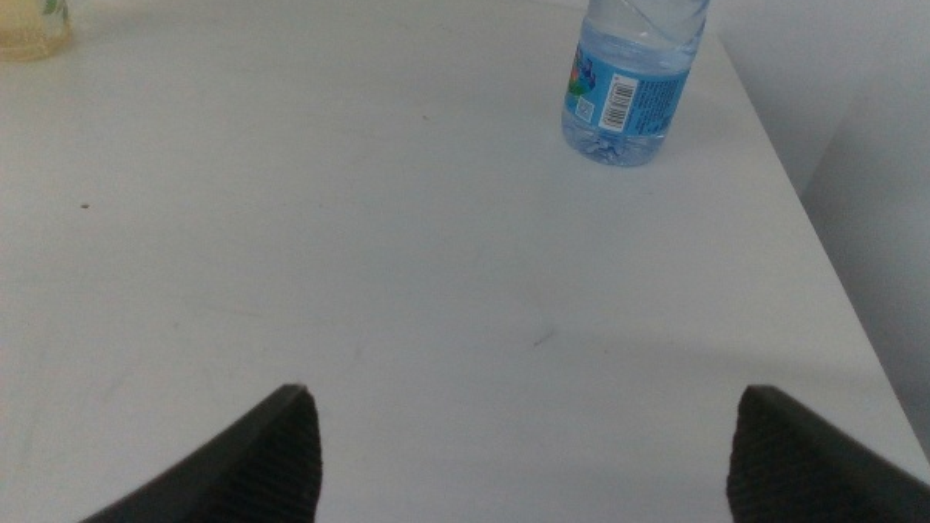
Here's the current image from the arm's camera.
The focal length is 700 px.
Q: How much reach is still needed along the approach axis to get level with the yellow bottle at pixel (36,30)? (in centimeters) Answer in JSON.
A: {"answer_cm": 31.5}
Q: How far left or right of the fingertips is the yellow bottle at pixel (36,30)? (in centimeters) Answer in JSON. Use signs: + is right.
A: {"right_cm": -27.0}
